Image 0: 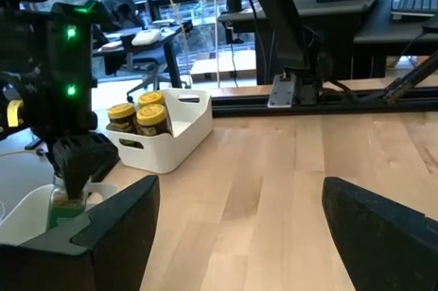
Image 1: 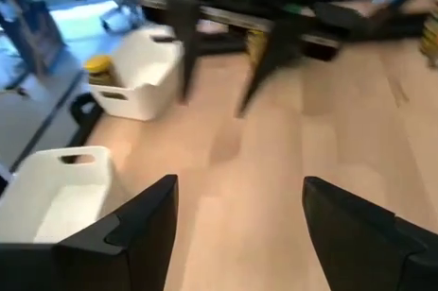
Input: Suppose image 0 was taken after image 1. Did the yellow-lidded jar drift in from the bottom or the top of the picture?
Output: the top
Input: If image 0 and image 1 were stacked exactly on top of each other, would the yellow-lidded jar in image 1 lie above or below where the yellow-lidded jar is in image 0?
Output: above
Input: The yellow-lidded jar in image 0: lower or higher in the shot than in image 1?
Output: lower
